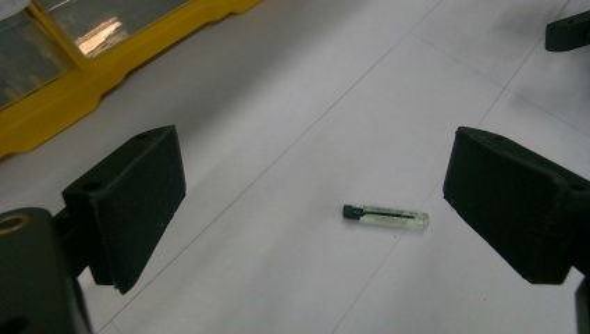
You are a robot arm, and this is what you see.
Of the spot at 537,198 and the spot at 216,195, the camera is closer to the spot at 537,198.
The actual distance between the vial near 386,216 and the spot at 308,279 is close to 60 millimetres.
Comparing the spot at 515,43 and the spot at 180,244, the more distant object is the spot at 515,43.
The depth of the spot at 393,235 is 187 millimetres.
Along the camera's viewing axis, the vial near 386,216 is 185 millimetres out.
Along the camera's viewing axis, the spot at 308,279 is 173 millimetres out.
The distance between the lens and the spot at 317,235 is 185 millimetres.
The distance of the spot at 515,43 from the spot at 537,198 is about 279 millimetres.
